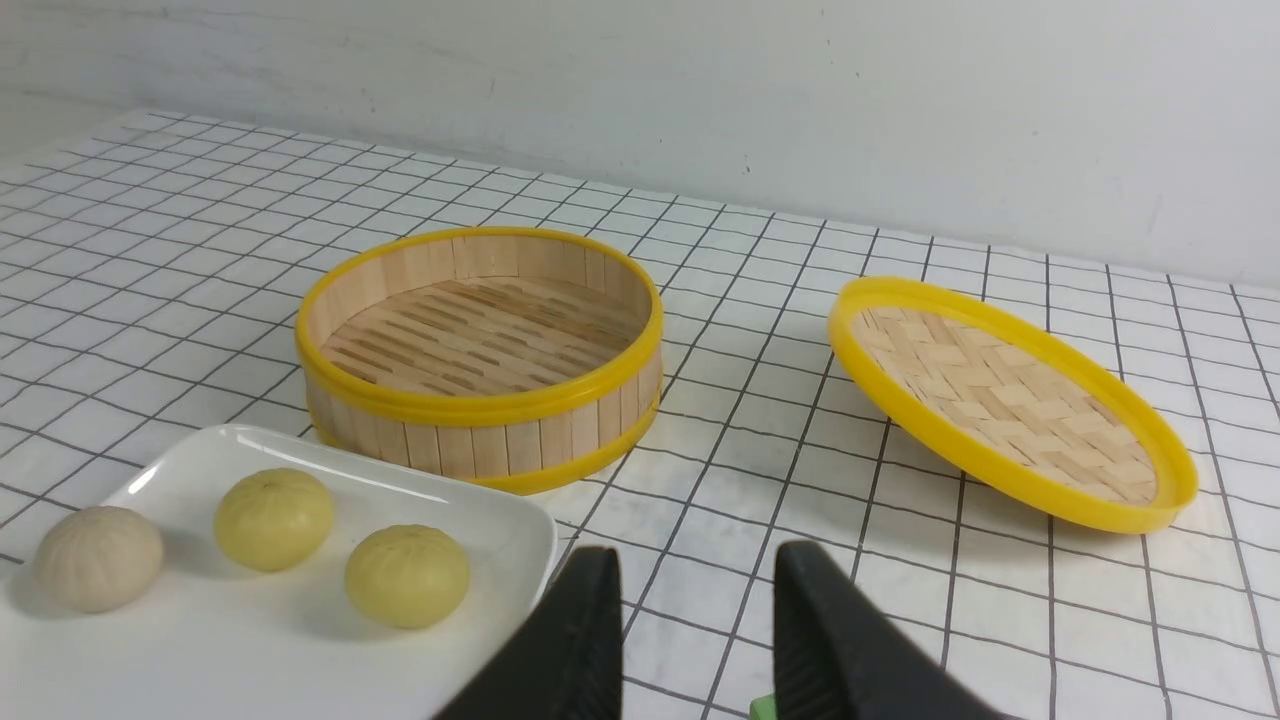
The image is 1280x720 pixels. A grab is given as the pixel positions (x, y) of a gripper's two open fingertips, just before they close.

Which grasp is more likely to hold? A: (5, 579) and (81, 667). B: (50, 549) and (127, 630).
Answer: B

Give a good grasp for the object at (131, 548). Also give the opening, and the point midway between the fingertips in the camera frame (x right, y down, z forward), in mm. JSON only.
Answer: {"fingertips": [[23, 618], [190, 542]], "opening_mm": 75, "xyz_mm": [-262, 96, 435]}

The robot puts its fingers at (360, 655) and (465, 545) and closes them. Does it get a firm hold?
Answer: Yes

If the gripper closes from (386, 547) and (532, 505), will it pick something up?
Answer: No

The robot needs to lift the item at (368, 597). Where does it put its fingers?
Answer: [[327, 615], [492, 575]]

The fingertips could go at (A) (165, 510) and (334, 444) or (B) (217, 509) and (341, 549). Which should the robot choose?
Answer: B

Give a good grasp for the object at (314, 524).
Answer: [[196, 557], [355, 501]]

